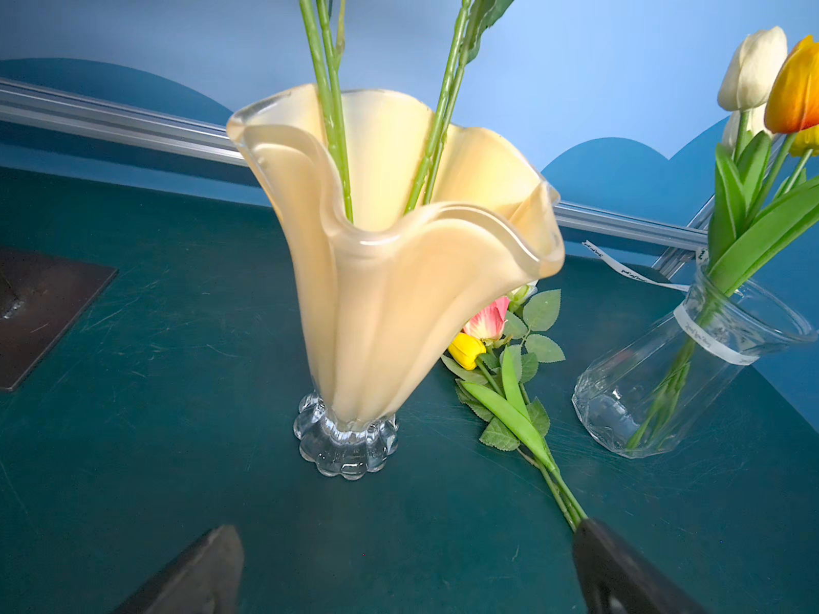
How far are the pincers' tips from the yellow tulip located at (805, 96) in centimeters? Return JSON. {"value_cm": 30.5}
